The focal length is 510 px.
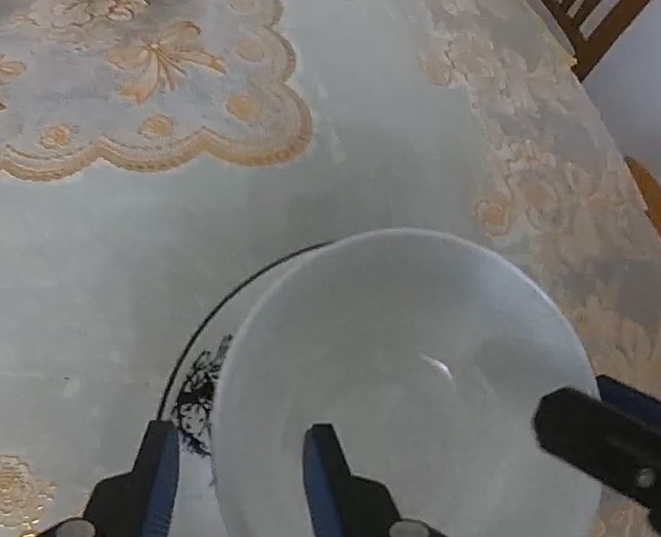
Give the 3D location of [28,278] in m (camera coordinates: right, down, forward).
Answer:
(-0.145, 0.003, 0.211)

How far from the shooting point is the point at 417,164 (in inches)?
11.66

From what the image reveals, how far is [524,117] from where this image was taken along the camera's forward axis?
347mm

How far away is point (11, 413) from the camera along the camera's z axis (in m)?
0.182

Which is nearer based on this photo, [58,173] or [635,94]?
[58,173]

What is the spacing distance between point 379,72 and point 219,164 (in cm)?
14.0

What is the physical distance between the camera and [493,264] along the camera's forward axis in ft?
0.528

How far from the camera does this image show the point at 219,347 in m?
0.176

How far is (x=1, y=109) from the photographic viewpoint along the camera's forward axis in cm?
25.3

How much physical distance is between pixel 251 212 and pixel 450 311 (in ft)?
0.417

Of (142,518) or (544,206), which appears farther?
(544,206)

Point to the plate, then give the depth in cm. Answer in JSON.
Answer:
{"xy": [194, 396], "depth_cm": 16.6}

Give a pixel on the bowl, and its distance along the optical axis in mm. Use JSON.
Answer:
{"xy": [402, 396], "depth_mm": 163}

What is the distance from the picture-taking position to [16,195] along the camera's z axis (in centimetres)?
23.0

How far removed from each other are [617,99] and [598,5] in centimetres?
21.6

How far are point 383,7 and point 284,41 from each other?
0.106 meters

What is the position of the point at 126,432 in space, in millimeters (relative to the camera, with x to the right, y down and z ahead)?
(-85, 69, 192)

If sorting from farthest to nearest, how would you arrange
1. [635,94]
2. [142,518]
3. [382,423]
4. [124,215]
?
1. [635,94]
2. [124,215]
3. [382,423]
4. [142,518]

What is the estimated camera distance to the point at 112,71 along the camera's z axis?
0.282 meters
